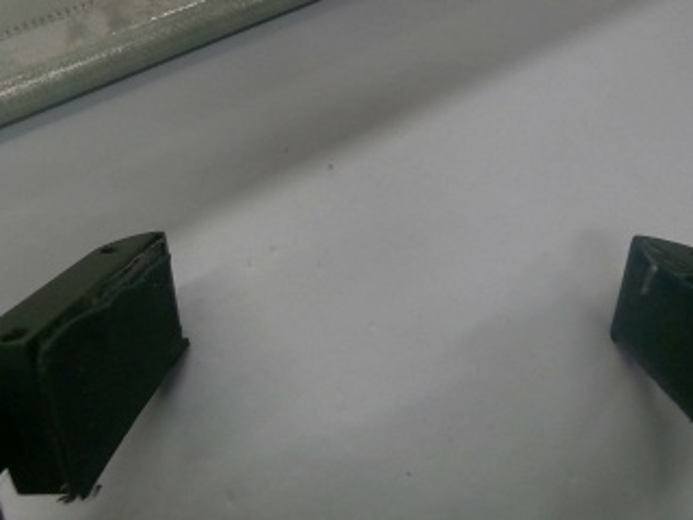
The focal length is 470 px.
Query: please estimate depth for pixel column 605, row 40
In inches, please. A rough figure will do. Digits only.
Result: 5
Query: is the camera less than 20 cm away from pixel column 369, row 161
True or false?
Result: True
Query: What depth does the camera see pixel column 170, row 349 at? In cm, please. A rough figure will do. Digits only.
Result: 9
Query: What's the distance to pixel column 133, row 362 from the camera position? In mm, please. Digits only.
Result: 74
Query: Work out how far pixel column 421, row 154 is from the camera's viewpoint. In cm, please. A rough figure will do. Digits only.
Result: 12
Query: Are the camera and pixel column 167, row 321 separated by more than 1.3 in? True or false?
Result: True
